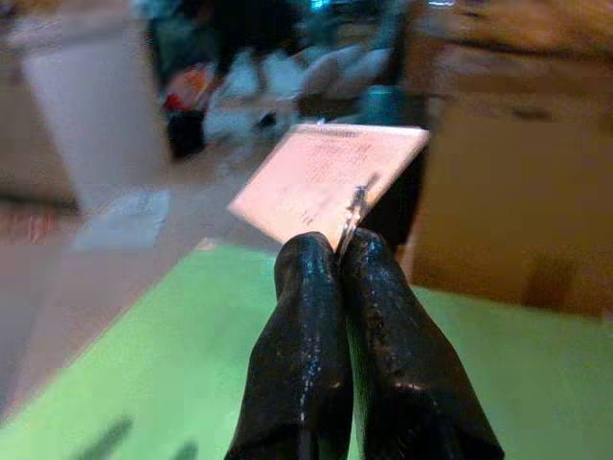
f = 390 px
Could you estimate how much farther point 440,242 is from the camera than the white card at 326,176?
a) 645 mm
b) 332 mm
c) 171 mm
b
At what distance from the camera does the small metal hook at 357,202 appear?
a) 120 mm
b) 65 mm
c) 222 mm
a
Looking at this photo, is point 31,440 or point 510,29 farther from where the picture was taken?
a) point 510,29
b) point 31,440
a
